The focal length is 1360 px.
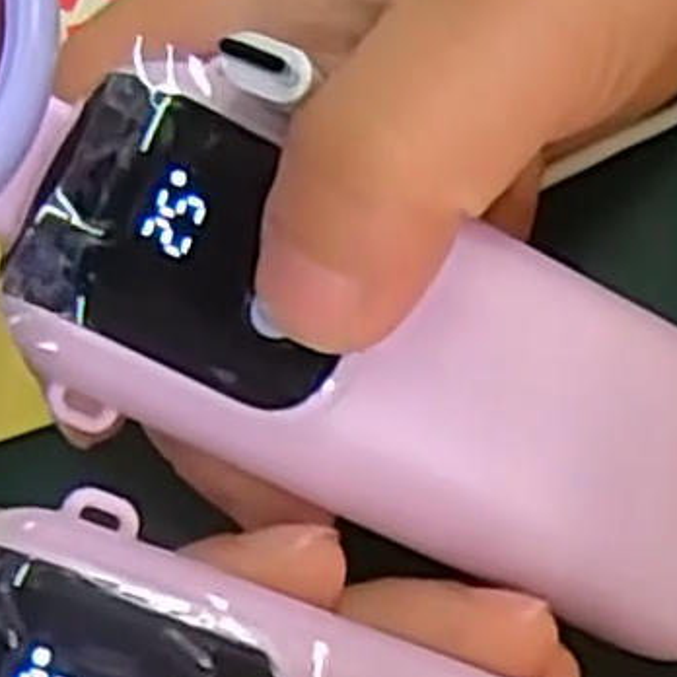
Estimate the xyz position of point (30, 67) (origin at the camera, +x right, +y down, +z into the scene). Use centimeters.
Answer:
(-3.3, -2.9, 14.2)

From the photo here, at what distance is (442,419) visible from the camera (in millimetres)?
175

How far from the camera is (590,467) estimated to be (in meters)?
0.18

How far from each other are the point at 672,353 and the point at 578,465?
21mm

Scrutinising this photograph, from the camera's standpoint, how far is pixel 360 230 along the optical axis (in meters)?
0.14

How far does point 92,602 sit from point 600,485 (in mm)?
71

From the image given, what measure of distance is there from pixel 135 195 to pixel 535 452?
0.06 metres

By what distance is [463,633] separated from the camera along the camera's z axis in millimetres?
171

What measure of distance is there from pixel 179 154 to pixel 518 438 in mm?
58

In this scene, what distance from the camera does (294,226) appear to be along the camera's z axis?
0.15m

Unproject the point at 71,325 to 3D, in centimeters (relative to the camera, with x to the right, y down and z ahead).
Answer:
(-3.1, -0.1, 15.5)

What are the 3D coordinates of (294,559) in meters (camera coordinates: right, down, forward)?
(-0.005, 0.027, 0.168)

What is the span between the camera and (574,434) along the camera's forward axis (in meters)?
0.18

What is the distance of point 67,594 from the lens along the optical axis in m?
0.14

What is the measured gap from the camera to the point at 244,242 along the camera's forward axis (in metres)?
0.16

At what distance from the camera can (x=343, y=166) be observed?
14.3cm

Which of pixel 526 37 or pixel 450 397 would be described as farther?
pixel 450 397

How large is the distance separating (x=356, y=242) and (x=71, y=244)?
3.4 centimetres
